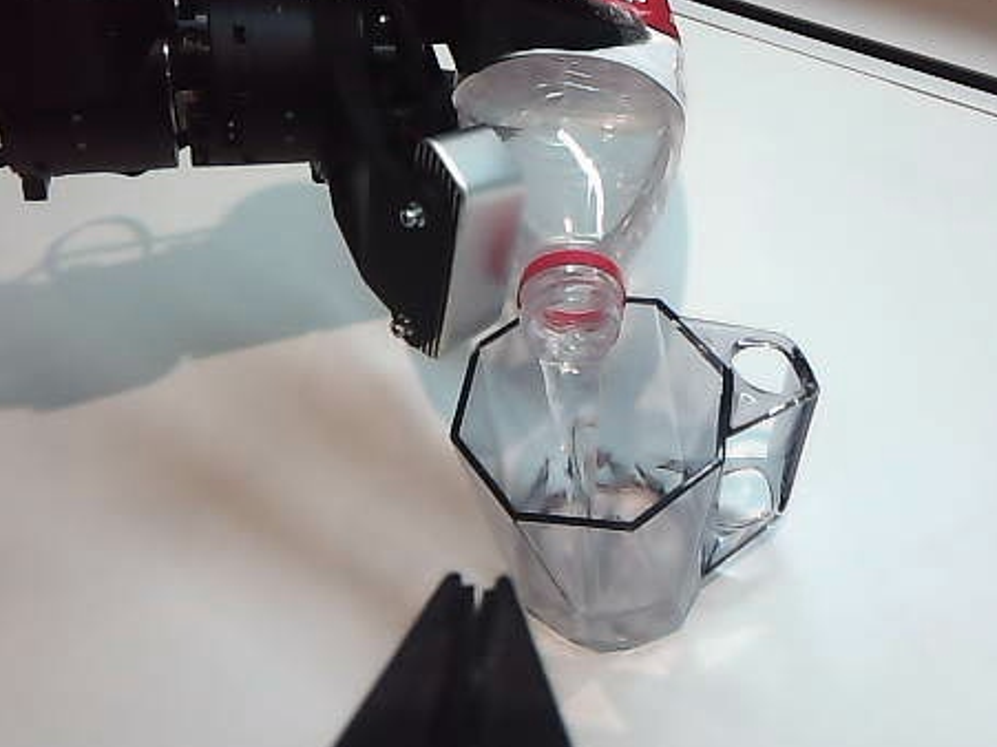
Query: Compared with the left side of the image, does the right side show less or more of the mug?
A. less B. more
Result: B. more
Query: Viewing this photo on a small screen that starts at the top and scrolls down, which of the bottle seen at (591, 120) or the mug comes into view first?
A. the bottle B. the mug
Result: A. the bottle
